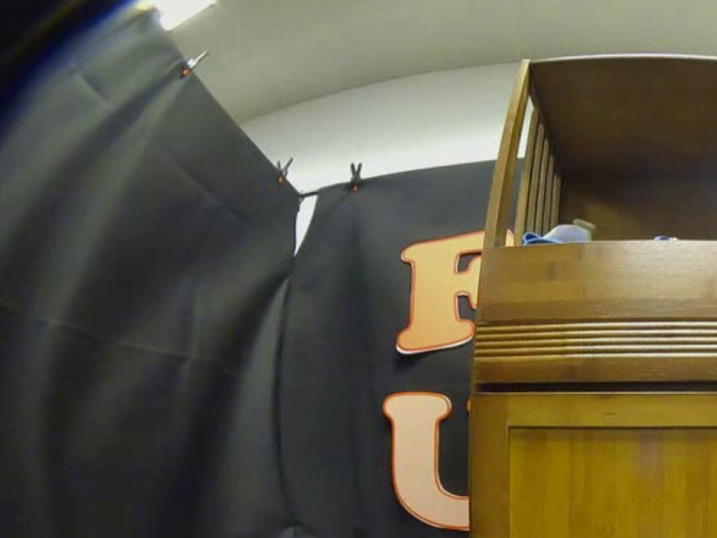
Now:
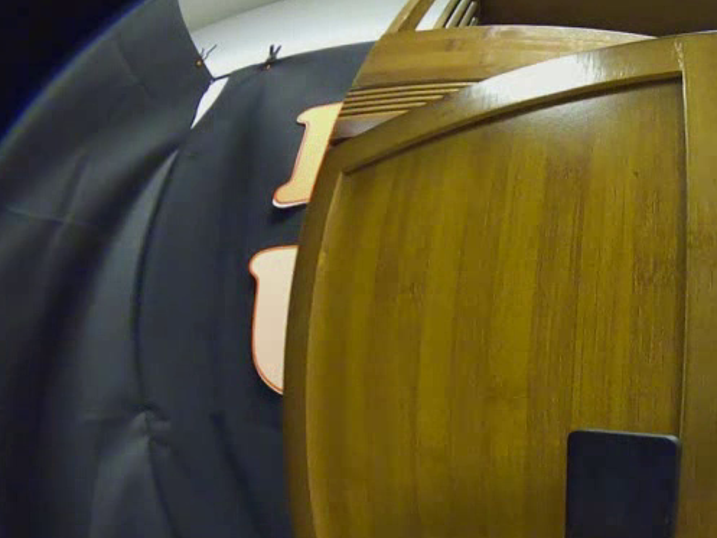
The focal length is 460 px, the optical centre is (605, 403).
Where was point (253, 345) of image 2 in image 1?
[394, 478]
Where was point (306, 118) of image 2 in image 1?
[411, 257]
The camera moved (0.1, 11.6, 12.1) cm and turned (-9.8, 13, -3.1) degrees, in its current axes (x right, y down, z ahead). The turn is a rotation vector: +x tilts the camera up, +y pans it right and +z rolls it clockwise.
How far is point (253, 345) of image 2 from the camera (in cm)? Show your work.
Same point in image 1: (394, 478)
Lens distortion: too large to triangulate
Depth ≈ 61.6 cm
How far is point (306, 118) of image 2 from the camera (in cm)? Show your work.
Same point in image 1: (411, 257)
Lens distortion: too large to triangulate
Depth ≈ 61.0 cm
